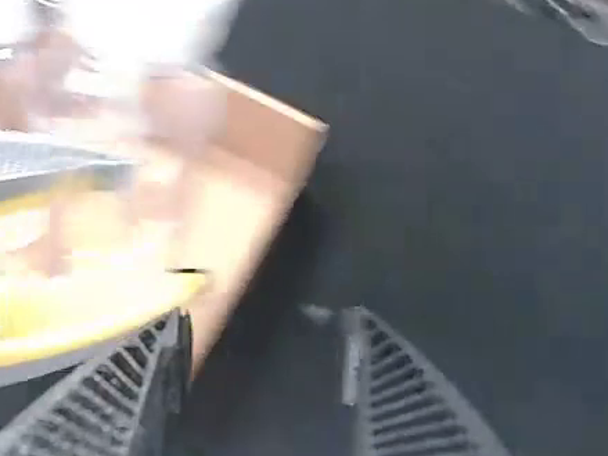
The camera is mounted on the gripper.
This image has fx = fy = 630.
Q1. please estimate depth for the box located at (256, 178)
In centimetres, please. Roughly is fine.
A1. 34 centimetres

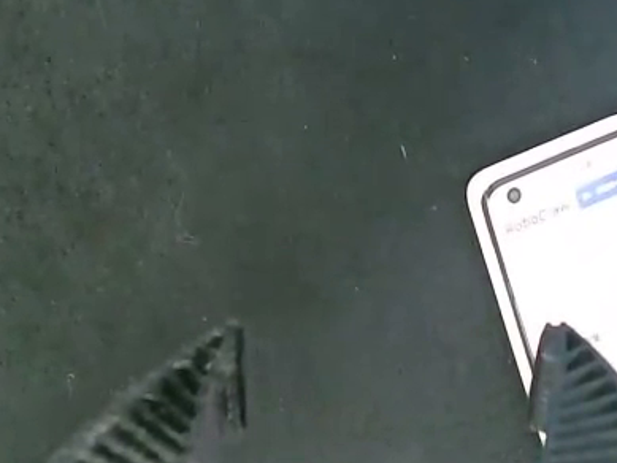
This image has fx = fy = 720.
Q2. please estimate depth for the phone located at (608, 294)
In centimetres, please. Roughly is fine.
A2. 24 centimetres

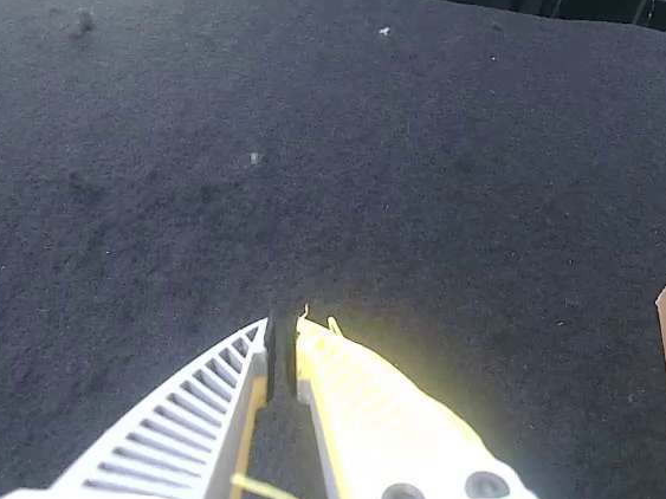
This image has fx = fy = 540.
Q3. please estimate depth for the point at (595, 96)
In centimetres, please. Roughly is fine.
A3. 37 centimetres

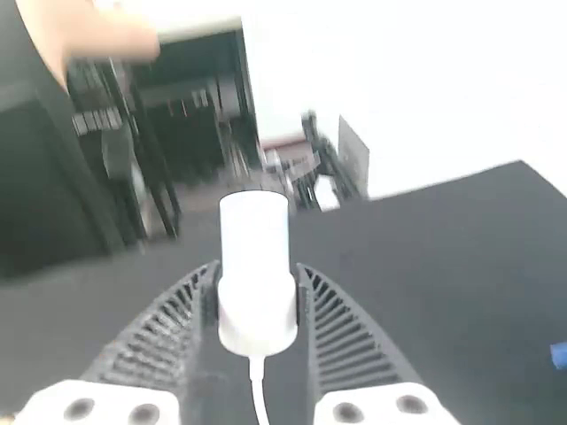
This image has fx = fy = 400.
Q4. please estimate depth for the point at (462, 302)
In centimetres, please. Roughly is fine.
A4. 42 centimetres

